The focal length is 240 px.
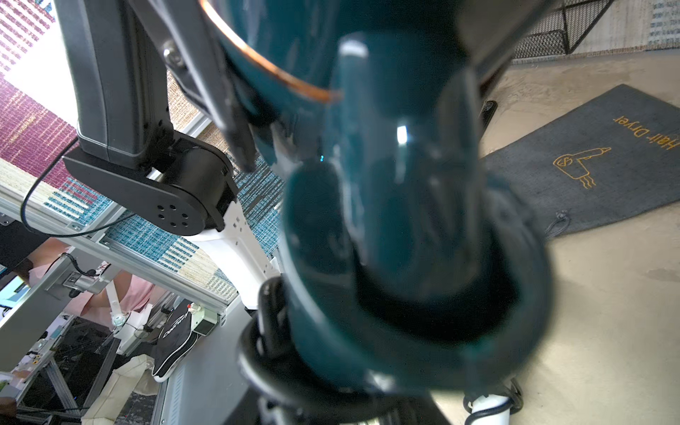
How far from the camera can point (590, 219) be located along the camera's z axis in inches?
12.64

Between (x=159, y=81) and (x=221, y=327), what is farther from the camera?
(x=221, y=327)

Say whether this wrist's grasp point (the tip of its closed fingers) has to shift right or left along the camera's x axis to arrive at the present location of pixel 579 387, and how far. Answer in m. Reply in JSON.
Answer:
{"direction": "right", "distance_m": 0.253}

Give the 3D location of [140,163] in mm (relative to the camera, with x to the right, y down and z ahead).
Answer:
(-190, -43, 232)

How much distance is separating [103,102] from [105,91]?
0.011 meters

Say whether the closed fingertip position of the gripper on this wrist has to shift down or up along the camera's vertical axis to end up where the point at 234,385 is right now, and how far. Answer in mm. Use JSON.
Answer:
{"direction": "down", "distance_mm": 334}

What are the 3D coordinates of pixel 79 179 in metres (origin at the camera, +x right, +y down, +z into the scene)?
(-0.249, -0.028, 0.230)

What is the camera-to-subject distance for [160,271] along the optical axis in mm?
676

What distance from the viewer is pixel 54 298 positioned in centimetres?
70.9

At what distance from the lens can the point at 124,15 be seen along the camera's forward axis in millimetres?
162

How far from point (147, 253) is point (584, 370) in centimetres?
88.3

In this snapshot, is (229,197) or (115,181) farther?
(229,197)

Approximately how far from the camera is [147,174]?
243 millimetres

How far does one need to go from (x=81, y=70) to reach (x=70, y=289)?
2.856 feet

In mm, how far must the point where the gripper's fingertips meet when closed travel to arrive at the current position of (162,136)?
265

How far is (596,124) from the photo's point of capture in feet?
1.268

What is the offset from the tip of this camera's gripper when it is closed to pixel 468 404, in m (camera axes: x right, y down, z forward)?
(0.151, 0.156, 0.178)

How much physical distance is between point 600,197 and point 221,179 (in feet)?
1.684

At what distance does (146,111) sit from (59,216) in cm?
59.7

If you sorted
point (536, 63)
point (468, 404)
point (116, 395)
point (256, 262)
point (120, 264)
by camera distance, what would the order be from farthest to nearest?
point (116, 395) → point (120, 264) → point (536, 63) → point (256, 262) → point (468, 404)

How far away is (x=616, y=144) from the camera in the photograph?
0.352 metres

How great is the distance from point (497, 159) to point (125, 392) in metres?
1.350

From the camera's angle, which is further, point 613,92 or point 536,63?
point 536,63

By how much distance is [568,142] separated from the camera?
398 mm

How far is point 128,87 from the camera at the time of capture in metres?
0.190

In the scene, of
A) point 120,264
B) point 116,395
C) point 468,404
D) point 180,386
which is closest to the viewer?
point 468,404

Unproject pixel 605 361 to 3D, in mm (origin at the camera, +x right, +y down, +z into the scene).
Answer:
(280, 146, 247)
